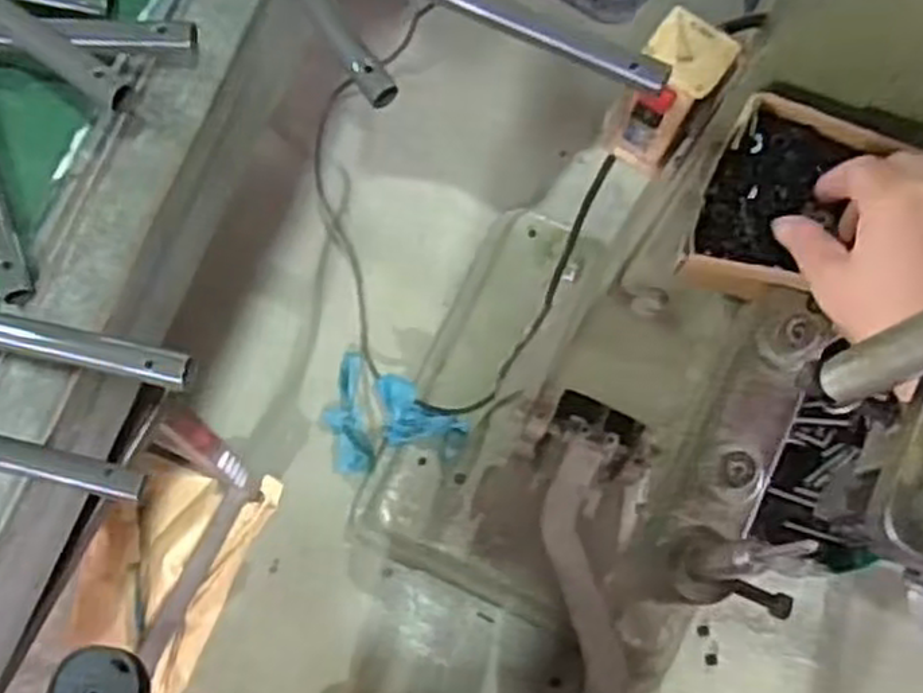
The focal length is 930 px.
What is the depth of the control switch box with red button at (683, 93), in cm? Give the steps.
Edge pixels: (709, 23), (622, 160)
Real span ≈ 10.6 cm
Span in pixels = √((709 − 622)² + (160 − 23)²) = 162 px
Depth = focal length × real span / span in pixels = 930 × 10.6 / 162 = 60.9 cm
